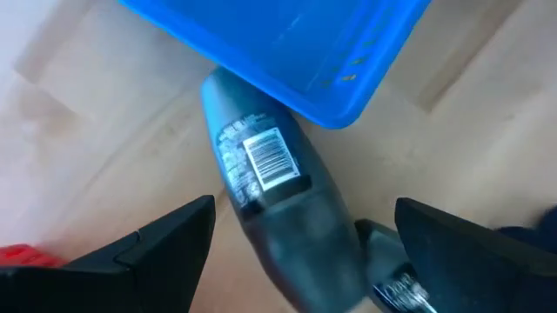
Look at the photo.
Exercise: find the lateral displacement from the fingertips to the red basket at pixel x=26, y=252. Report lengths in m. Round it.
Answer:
Left 0.13 m
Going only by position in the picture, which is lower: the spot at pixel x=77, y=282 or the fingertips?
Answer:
The spot at pixel x=77, y=282
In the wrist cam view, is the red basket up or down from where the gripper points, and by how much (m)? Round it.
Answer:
Down 0.03 m
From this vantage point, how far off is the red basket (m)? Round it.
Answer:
Approx. 0.13 m
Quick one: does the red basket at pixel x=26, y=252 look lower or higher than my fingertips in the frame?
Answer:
Lower
